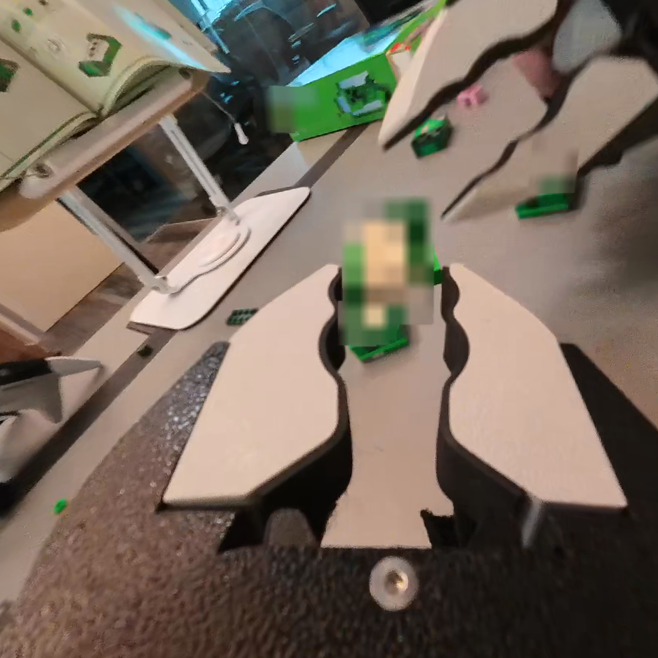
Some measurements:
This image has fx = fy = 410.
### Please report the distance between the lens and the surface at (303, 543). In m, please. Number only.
0.061

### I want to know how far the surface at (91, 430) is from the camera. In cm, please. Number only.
39.1

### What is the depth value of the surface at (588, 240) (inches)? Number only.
8.2

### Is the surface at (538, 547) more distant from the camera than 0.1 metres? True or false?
False.

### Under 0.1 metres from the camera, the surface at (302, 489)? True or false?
True.

